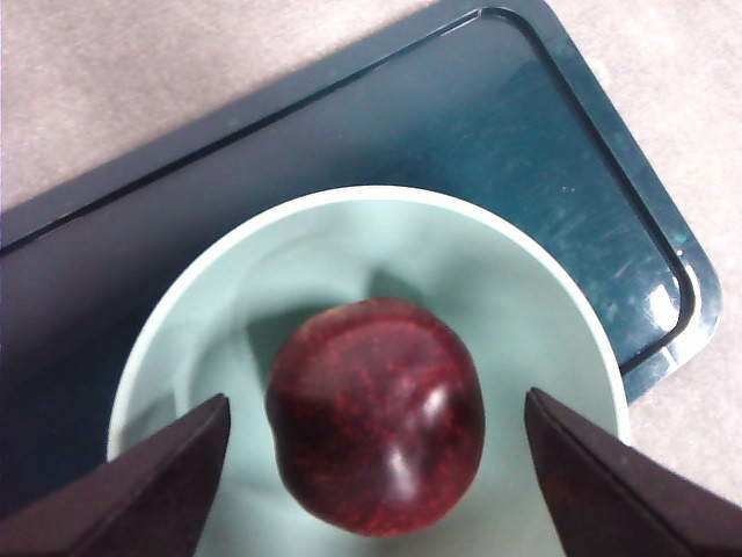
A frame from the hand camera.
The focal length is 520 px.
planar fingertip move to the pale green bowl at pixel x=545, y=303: 4.7 cm to the right; 1.1 cm up
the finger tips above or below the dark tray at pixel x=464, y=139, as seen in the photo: below
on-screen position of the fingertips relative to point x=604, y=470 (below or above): above
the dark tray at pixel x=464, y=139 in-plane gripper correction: 3.1 cm to the right; 5.1 cm up
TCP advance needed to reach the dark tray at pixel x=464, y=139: 10.0 cm
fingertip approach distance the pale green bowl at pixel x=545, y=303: 3.6 cm
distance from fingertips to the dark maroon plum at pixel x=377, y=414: 0.8 cm
